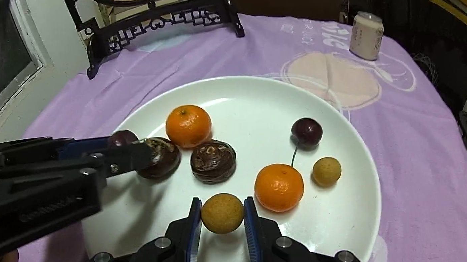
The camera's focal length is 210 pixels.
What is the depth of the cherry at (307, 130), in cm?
18.9
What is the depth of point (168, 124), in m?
0.195
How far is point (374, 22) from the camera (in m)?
0.248
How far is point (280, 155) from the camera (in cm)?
19.1
